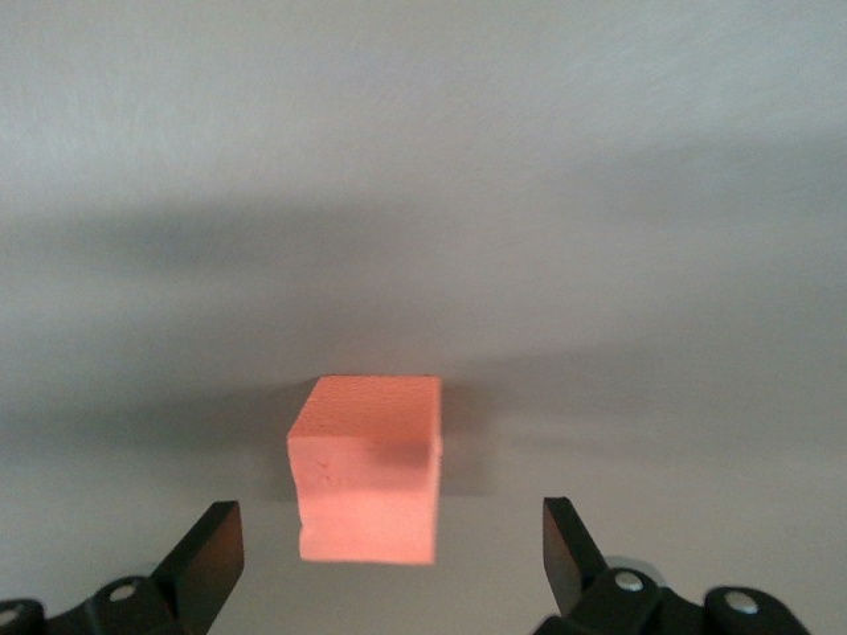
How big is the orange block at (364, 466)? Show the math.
Real size ~ 7.9 cm
Edge pixels: (364, 376), (364, 560)
Size in the image = 560 - 376 = 184 px
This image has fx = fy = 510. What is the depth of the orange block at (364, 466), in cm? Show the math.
Distance from the camera = focal length * real size / size in the image = 510 * 7.9 / 184 = 21.9 cm
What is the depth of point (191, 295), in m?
0.243
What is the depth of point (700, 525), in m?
0.267
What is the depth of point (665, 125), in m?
0.211
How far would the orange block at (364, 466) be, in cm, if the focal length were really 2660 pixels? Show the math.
Distance from the camera = focal length * real size / size in the image = 2660 * 7.9 / 184 = 114.2 cm
